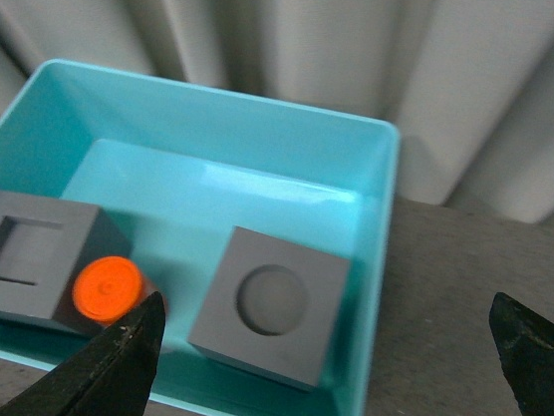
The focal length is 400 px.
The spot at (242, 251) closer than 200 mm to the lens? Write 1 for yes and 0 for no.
0
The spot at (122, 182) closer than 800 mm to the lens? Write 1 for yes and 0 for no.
1
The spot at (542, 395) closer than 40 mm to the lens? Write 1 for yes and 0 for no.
0
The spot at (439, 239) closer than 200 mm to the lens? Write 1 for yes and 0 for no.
0
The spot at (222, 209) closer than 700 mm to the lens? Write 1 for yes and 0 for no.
1
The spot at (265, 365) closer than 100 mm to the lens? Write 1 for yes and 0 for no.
0
